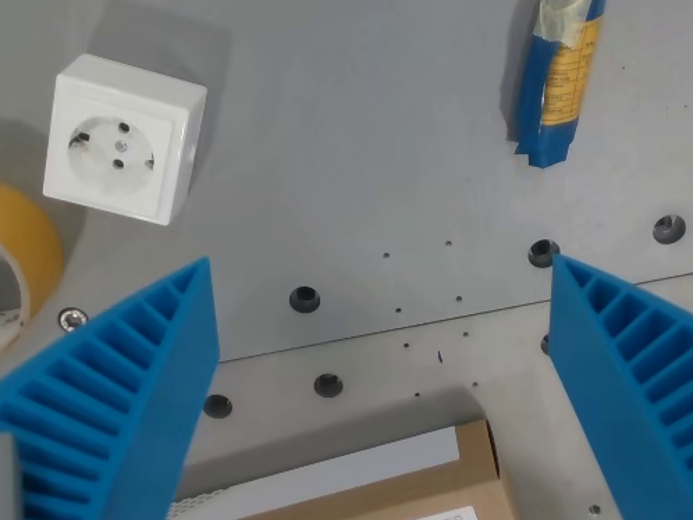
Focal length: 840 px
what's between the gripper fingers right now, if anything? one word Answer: nothing
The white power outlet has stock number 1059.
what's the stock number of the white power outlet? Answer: 1059
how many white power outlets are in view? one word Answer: one
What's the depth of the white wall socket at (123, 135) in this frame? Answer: 41.8cm
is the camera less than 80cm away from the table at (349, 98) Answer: Yes
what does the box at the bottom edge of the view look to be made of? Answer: brown cardboard
